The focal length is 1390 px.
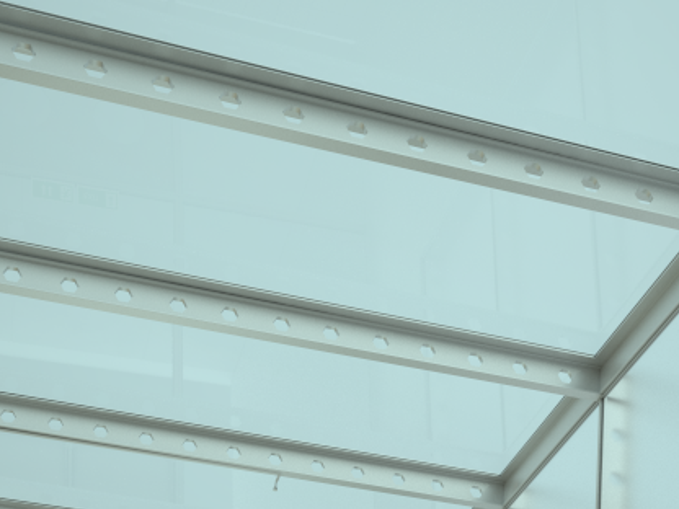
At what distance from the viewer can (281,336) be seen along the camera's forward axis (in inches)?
336

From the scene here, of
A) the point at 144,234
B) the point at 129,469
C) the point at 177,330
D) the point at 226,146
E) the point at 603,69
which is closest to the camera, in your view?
the point at 603,69

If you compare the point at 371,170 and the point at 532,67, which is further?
the point at 371,170

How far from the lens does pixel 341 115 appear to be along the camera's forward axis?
7264 millimetres

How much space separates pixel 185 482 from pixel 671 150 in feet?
15.7

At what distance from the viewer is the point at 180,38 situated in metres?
7.02

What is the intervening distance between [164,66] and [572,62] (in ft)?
6.05

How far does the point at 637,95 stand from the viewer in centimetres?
714

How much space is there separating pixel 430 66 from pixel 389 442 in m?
3.59

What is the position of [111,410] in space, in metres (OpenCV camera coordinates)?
(-1.55, 1.01, 9.82)

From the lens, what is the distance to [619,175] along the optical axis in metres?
7.55

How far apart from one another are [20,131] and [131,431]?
284 centimetres

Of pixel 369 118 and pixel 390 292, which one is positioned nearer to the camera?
pixel 369 118

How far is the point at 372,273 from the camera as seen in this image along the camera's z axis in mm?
8388

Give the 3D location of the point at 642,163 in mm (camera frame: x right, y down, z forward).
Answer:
(1513, -436, 7505)

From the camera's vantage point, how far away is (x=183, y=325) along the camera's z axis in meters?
8.48

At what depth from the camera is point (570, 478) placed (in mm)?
9094

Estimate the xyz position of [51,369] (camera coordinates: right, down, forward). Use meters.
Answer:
(-1.85, 0.72, 9.41)

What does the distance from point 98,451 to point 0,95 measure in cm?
357

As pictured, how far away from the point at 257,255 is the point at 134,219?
684mm

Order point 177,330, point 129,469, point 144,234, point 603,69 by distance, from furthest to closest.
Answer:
1. point 129,469
2. point 177,330
3. point 144,234
4. point 603,69

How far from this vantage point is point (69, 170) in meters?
7.80

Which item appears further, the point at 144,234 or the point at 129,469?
the point at 129,469
